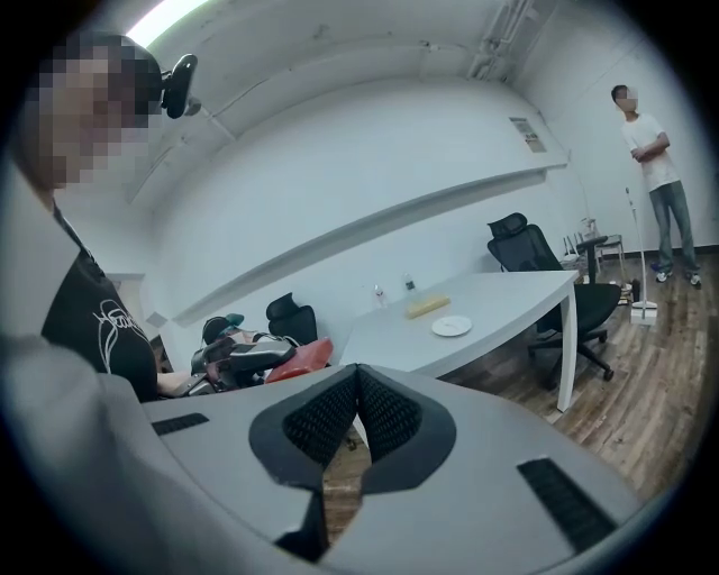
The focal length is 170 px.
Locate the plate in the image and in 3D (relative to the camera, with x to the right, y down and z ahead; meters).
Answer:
(452,327), at (0.318, 0.145, 0.534)

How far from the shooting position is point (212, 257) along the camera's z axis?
4.362 feet

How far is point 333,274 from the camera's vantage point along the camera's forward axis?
141.3 centimetres

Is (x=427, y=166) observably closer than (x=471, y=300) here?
No

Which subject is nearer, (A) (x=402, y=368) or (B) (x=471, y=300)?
(A) (x=402, y=368)

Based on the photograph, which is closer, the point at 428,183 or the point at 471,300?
the point at 471,300

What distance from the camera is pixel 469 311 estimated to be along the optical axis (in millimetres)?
597

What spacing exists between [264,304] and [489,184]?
96.65 inches

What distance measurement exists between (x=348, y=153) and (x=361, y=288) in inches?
45.63

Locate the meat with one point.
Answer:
[300,357]

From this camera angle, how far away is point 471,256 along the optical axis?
1.35 metres

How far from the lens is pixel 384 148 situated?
47.80 inches

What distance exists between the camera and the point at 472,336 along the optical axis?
431 mm

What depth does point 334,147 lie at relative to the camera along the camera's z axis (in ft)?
4.05

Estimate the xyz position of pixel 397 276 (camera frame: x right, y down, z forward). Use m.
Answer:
(0.313, -0.070, 1.389)

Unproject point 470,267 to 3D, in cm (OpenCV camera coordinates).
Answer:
(98.2, -15.4, 135.2)

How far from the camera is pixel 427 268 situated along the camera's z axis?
137.3 centimetres

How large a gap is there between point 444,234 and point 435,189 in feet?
1.26

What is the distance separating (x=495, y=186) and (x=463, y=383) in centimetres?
185.4
